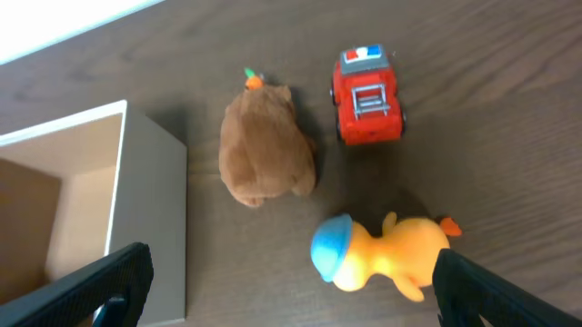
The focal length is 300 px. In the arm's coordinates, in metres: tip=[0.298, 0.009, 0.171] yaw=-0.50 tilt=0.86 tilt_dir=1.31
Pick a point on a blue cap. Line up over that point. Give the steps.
Blue cap: pixel (332, 237)
Going straight down, the gripper lands at: (338, 280)
Error right in the image ≈ -0.002 m
Error up in the image ≈ 0.030 m
Image right, in the arm's axes = (cos(yaw), sin(yaw)) = (cos(-0.50), sin(-0.50)) = (0.878, -0.479)
Image up, in the arm's axes = (-sin(yaw), cos(yaw)) = (0.479, 0.878)
Move = error right · image right + error up · image up = -0.002 · (0.878, -0.479) + 0.030 · (0.479, 0.878) = (0.013, 0.027) m
New position = tip + move = (0.298, 0.009) + (0.013, 0.027) = (0.311, 0.036) m
Distance to move = √(0.013² + 0.027²) = 0.030 m
Lined up before moving (within 0.02 m)? 0.030 ≥ 0.02, so no
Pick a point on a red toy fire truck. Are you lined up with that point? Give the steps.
Red toy fire truck: pixel (370, 117)
Going straight down, the gripper lands at: (338, 280)
Error right in the image ≈ 0.036 m
Error up in the image ≈ 0.127 m
Image right, in the arm's axes = (cos(yaw), sin(yaw)) = (cos(-0.50), sin(-0.50)) = (0.878, -0.479)
Image up, in the arm's axes = (-sin(yaw), cos(yaw)) = (0.479, 0.878)
Move = error right · image right + error up · image up = 0.036 · (0.878, -0.479) + 0.127 · (0.479, 0.878) = (0.092, 0.094) m
New position = tip + move = (0.298, 0.009) + (0.092, 0.094) = (0.390, 0.103) m
Distance to move = √(0.092² + 0.094²) = 0.132 m
Lined up (within 0.02 m)? 0.132 ≥ 0.02, so no
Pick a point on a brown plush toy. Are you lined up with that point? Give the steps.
Brown plush toy: pixel (265, 155)
Going straight down, the gripper lands at: (338, 280)
Error right in the image ≈ -0.049 m
Error up in the image ≈ 0.093 m
Image right, in the arm's axes = (cos(yaw), sin(yaw)) = (cos(-0.50), sin(-0.50)) = (0.878, -0.479)
Image up, in the arm's axes = (-sin(yaw), cos(yaw)) = (0.479, 0.878)
Move = error right · image right + error up · image up = -0.049 · (0.878, -0.479) + 0.093 · (0.479, 0.878) = (0.002, 0.105) m
New position = tip + move = (0.298, 0.009) + (0.002, 0.105) = (0.300, 0.114) m
Distance to move = √(0.002² + 0.105²) = 0.105 m
Lined up (within 0.02 m)? 0.105 ≥ 0.02, so no
